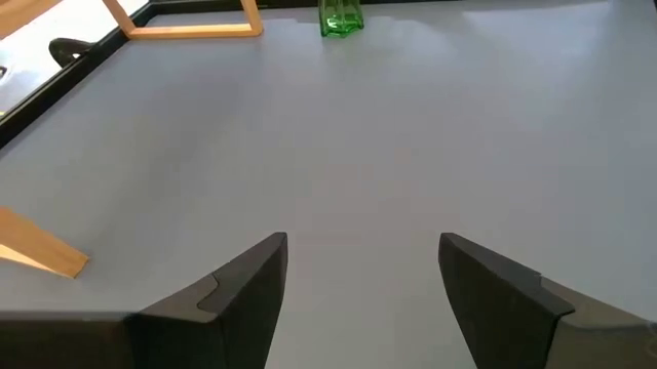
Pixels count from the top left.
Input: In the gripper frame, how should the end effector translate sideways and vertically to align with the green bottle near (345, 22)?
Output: 0.006 m right; 0.111 m up
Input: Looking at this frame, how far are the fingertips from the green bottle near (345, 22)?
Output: 0.392 m
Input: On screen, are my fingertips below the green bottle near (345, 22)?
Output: yes
